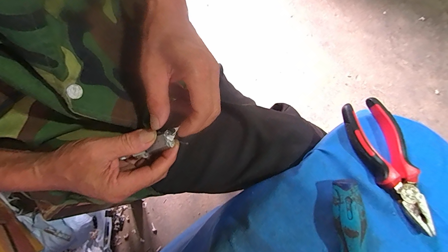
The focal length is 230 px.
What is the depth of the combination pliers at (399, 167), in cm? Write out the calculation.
Edge pixels: (365, 101), (433, 236)
True size across the line of sight ≈ 17.8 cm
Size in the image = √((433 − 365)² + (236 − 101)²) = 151 px
Depth = focal length × true size / size in the image = 230 × 17.8 / 151 = 27.1 cm
